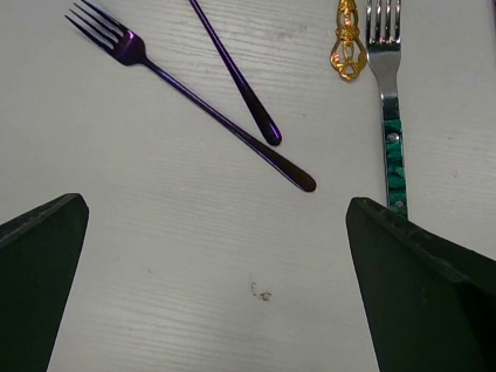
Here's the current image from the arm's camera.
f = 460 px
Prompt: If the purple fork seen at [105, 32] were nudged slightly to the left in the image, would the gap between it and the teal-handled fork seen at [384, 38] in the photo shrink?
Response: no

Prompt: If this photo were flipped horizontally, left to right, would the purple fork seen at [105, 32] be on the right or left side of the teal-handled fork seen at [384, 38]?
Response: right

